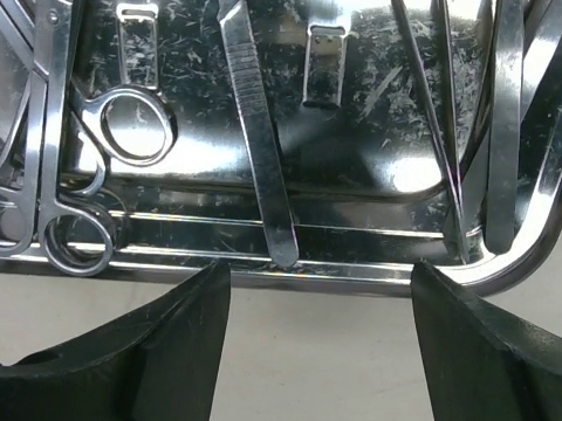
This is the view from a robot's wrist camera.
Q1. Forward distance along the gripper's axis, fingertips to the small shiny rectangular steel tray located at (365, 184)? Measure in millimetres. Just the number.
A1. 36

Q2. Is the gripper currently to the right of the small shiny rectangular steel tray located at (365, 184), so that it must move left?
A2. No.

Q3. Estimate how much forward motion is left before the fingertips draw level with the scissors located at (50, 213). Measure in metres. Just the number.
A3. 0.023

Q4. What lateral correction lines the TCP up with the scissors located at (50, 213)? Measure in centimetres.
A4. left by 9.6

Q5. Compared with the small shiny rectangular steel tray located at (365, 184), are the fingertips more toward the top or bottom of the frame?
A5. Bottom.

